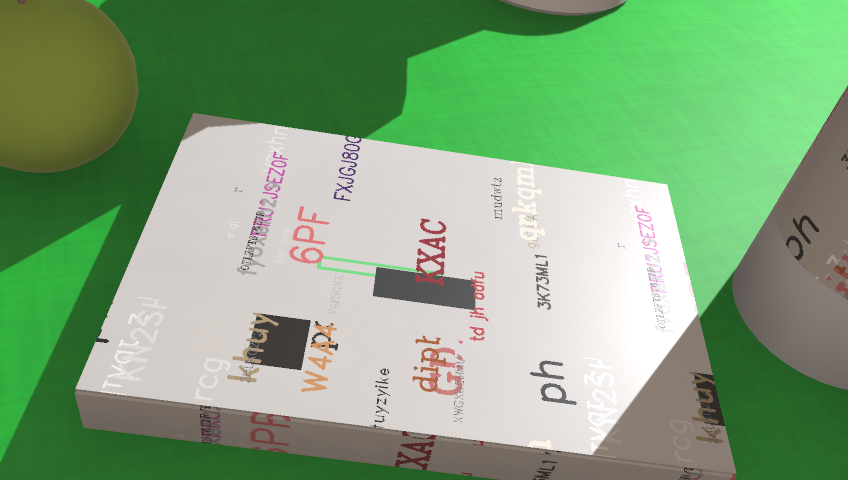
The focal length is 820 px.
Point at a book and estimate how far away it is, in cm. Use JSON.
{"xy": [409, 313], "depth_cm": 27.7}
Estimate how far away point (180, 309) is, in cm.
26.4
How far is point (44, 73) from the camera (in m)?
0.28
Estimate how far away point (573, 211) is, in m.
0.33
